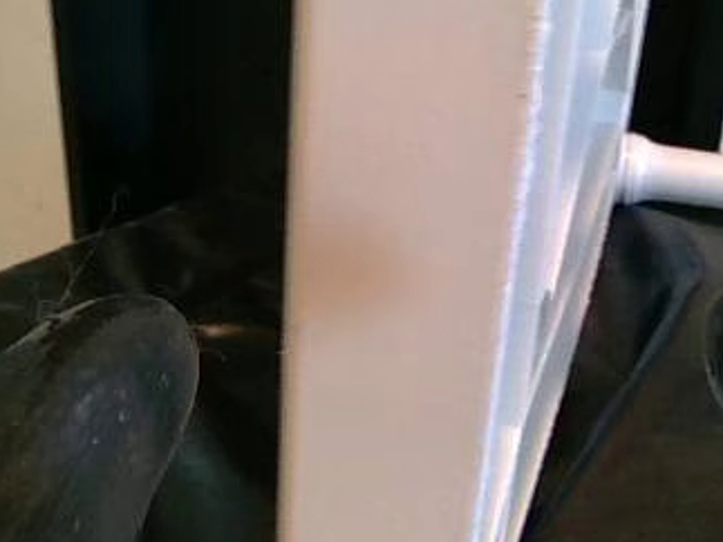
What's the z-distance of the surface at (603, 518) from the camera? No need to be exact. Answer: 30 cm
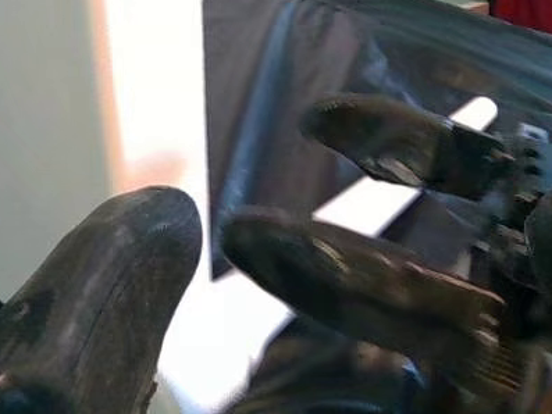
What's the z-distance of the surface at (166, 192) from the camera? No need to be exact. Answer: 10 cm
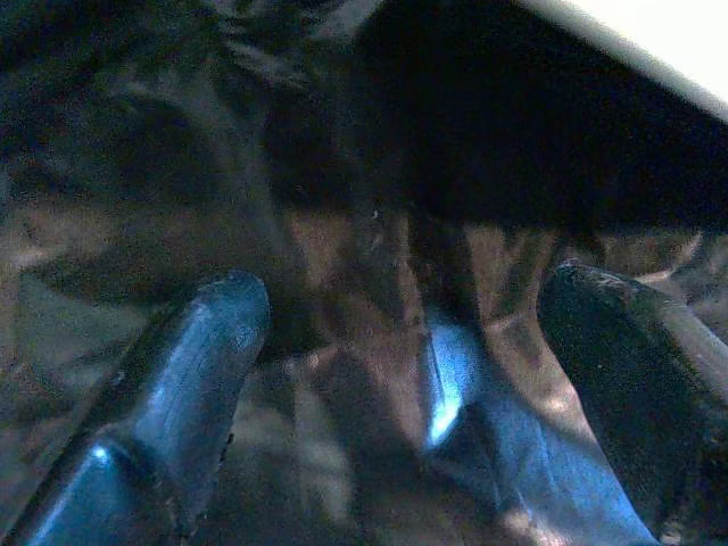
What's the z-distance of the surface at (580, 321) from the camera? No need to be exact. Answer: 9 cm
